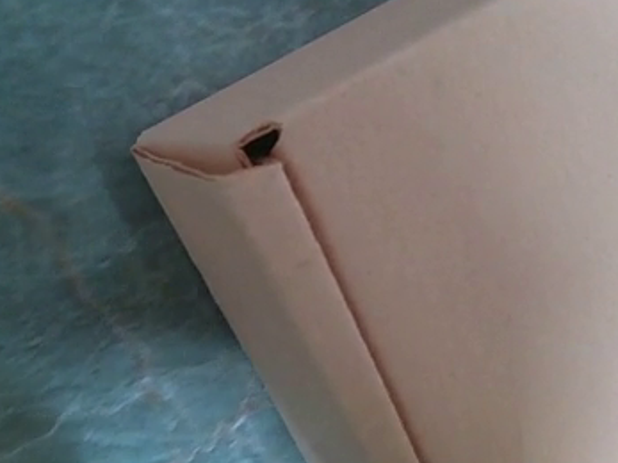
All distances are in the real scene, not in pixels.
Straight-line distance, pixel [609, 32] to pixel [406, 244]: 3.6 centimetres.
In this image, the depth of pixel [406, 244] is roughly 7.7 centimetres.
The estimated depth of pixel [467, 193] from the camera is 8.0 centimetres.
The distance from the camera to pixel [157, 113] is 10.1 centimetres.
